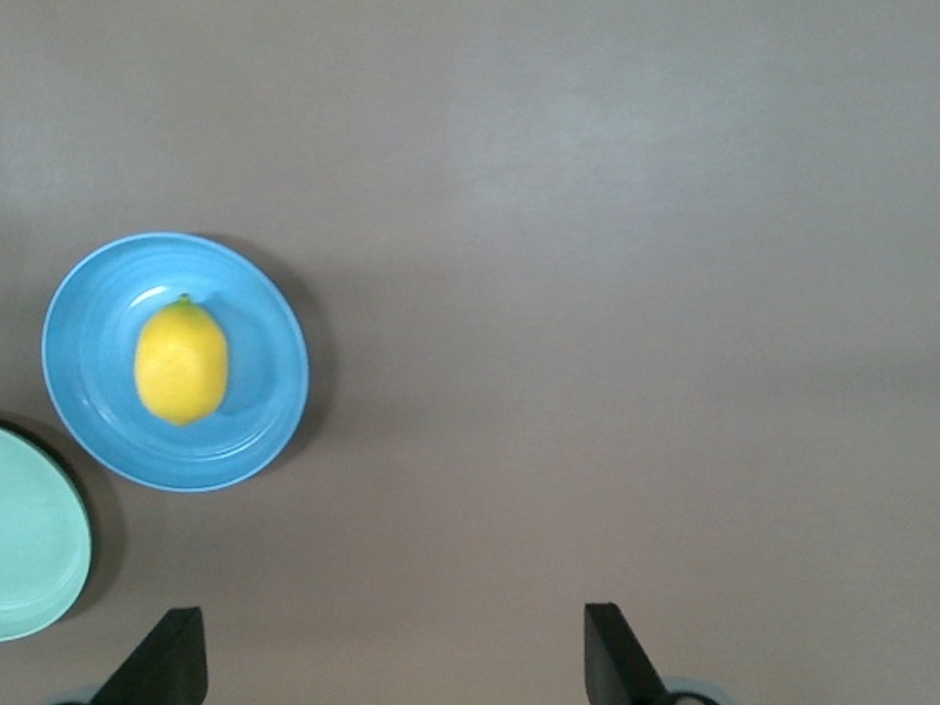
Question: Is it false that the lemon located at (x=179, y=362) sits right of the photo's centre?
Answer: yes

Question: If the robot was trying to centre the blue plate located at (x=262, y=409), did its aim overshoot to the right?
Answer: yes

